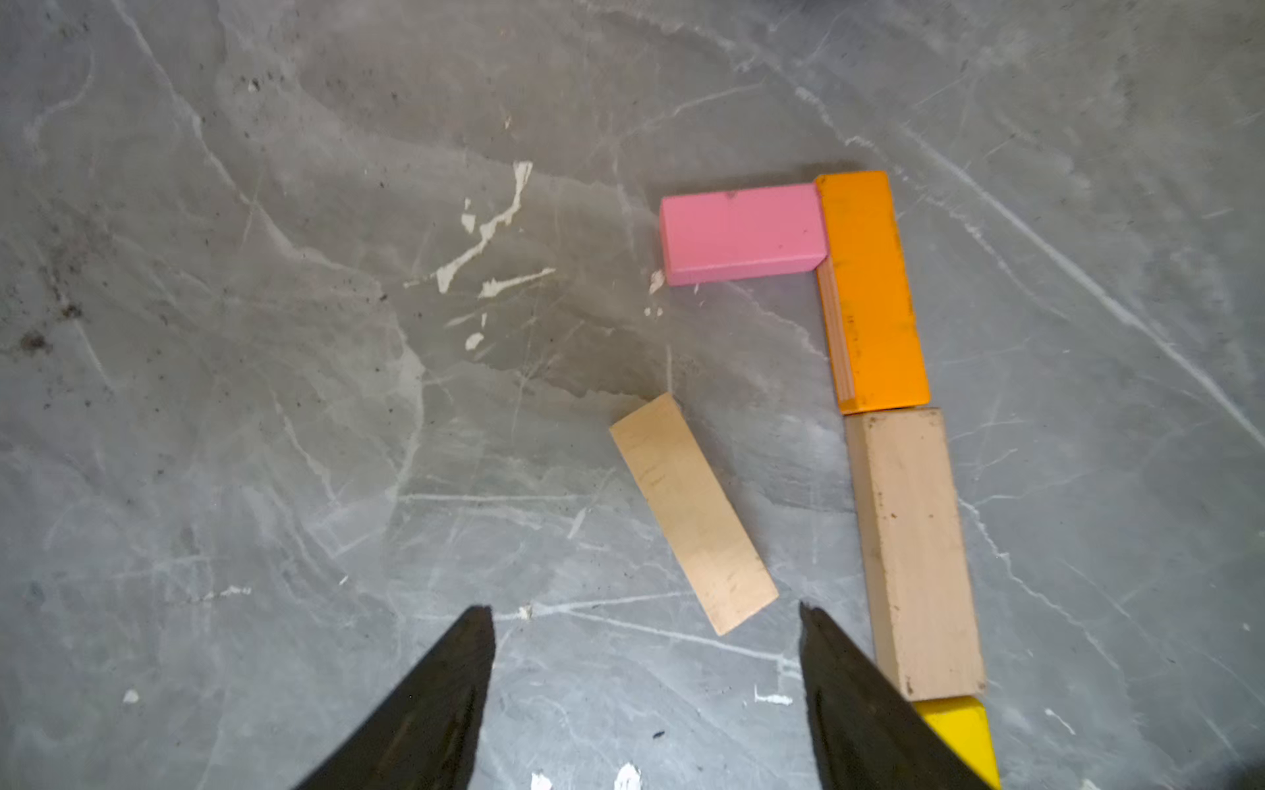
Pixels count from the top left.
From this photo, how wide is the loose tan block?
25 mm
What depth does the camera see the loose tan block at?
151 mm
